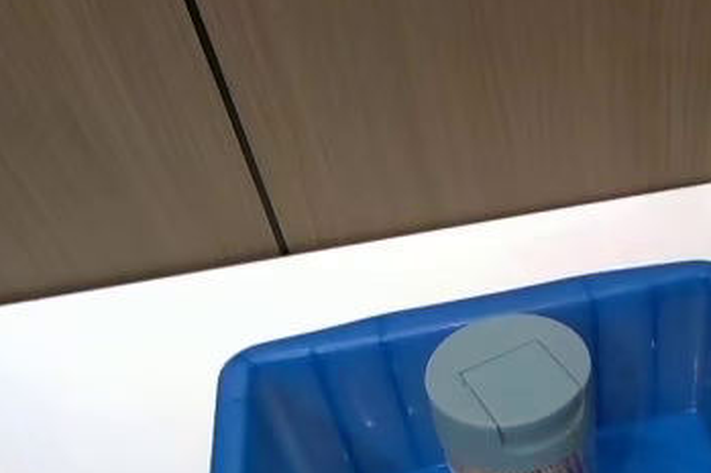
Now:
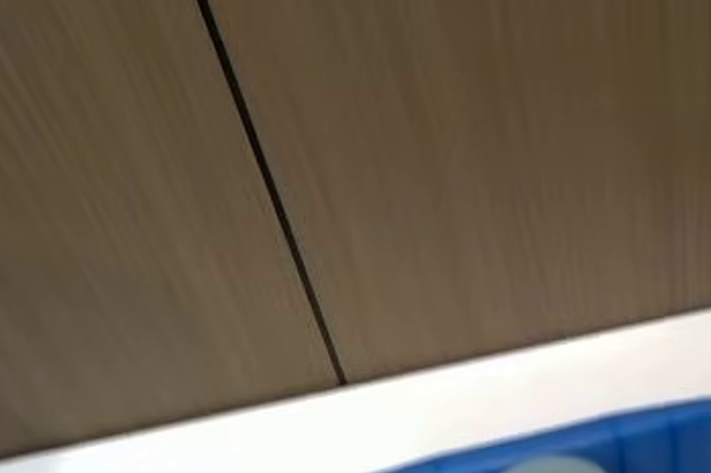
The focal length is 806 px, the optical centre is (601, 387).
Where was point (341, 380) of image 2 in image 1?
[282, 248]
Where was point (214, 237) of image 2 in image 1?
[128, 67]
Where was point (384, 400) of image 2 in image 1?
[330, 271]
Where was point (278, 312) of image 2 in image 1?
[207, 164]
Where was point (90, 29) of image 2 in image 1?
out of view
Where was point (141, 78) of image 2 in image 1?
out of view
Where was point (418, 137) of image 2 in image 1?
out of view
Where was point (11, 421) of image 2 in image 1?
out of view
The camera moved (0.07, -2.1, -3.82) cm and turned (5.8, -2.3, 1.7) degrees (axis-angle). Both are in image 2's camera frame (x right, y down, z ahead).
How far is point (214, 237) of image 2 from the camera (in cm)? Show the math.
Match in image 1: (128, 67)
Lens distortion: too large to triangulate
Estimated depth ~ 39.6 cm
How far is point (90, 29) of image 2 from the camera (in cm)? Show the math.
Match in image 1: out of view, so can't triangulate
Estimated depth ~ 33.2 cm
